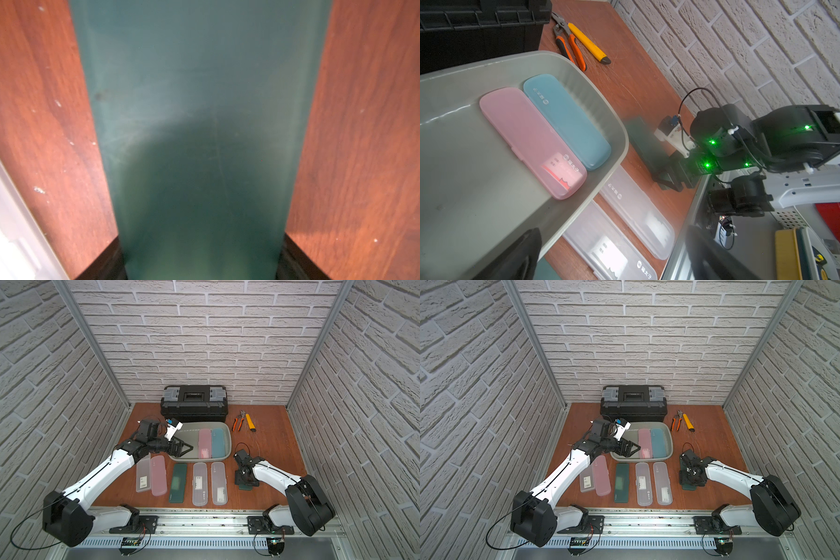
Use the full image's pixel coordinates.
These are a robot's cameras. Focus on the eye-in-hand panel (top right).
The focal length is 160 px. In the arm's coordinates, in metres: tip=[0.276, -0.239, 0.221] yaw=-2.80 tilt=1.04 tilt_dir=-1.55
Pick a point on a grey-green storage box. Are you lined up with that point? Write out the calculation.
Grey-green storage box: pixel (454, 157)
Going straight down, the gripper lands at: (563, 233)
Error right in the image ≈ -0.158 m
Error up in the image ≈ 0.091 m
Image right, in the arm's axes = (cos(yaw), sin(yaw)) = (cos(-2.80), sin(-2.80)) = (-0.942, -0.335)
Image up, in the arm's axes = (-sin(yaw), cos(yaw)) = (0.335, -0.942)
Move = error right × image right + error up × image up = -0.158 × (-0.942, -0.335) + 0.091 × (0.335, -0.942) = (0.179, -0.033) m
New position = tip + move = (0.276, -0.239) + (0.179, -0.033) = (0.455, -0.272) m
Length of the move = √(0.179² + (-0.033)²) = 0.182 m
Lined up (within 0.02 m)? 0.182 ≥ 0.02, so no
